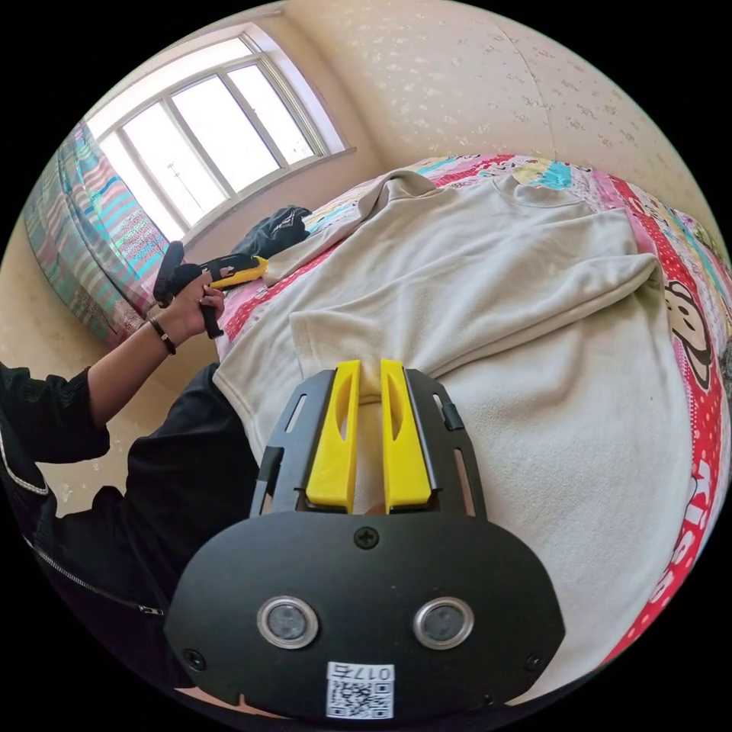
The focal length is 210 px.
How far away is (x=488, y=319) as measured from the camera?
14.3 cm

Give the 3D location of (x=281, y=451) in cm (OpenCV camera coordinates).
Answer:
(-3.2, 2.9, 7.4)

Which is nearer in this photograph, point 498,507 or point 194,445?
point 498,507

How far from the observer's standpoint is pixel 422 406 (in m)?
0.090

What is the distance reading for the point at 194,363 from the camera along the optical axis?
1229mm

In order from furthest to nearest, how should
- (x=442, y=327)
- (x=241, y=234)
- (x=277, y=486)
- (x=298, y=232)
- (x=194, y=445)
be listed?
(x=241, y=234) → (x=298, y=232) → (x=194, y=445) → (x=442, y=327) → (x=277, y=486)

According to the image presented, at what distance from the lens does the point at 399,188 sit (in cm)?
31.8

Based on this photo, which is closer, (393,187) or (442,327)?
(442,327)

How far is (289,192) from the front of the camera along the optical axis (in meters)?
1.030

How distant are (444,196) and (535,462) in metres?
0.485

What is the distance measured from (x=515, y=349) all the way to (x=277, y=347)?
0.235m

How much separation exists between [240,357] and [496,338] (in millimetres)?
283

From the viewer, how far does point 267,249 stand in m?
0.450

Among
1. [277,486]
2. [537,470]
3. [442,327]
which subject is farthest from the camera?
[442,327]

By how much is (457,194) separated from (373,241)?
0.285 metres

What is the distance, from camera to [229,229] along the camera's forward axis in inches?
37.04

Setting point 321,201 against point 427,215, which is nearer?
point 427,215

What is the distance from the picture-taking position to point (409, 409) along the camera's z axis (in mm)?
90

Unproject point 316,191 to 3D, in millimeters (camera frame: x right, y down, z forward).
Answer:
(-338, -1237, 1116)

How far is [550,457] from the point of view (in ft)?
0.276

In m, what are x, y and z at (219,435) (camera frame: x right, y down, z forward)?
(-0.238, 0.097, 0.292)

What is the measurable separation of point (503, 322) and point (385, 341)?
9.5cm
